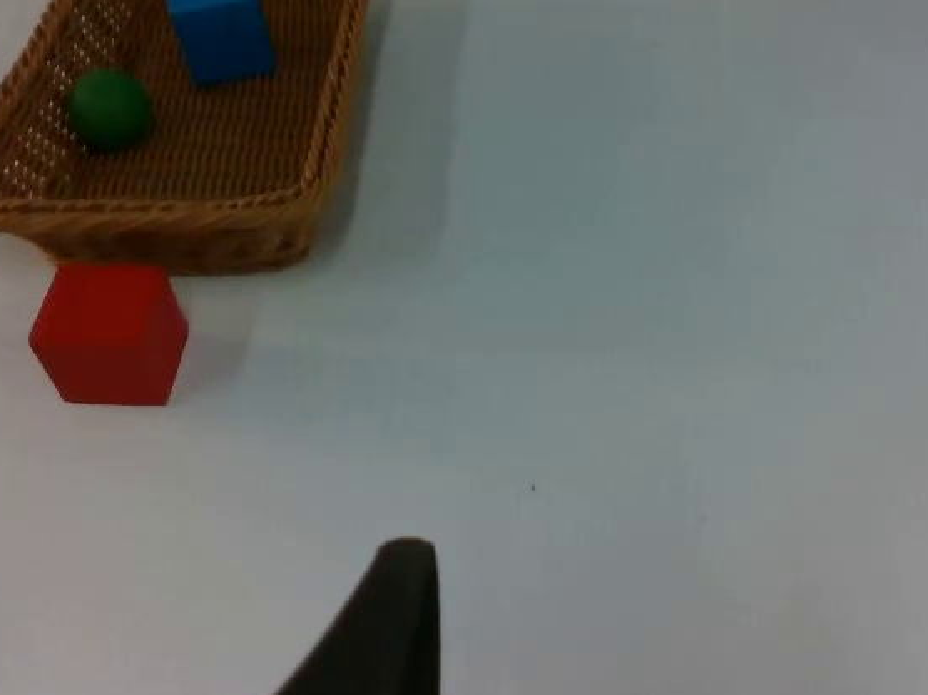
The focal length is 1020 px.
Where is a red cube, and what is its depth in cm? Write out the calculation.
Position in the image: (109, 331)
Edges: (30, 334), (186, 334)
Span in the image = 186 − 30 = 156 px
Physical span ≈ 7.1 cm
Depth = focal length × physical span ÷ span in the image = 1020 × 7.1 ÷ 156 = 46.4 cm
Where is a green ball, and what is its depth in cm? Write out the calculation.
Position in the image: (109, 106)
Edges: (109, 69), (109, 151)
Span in the image = 151 − 69 = 82 px
Physical span ≈ 4.4 cm
Depth = focal length × physical span ÷ span in the image = 1020 × 4.4 ÷ 82 = 54.7 cm
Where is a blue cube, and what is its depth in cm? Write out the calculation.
Position in the image: (213, 0)
Edges: (176, 29), (259, 9)
Span in the image = √((259 − 176)² + (29 − 9)²) = 85 px
Physical span ≈ 4.8 cm
Depth = focal length × physical span ÷ span in the image = 1020 × 4.8 ÷ 85 = 57.6 cm
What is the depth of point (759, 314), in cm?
50.7
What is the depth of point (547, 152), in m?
0.591
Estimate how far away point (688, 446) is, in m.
0.458
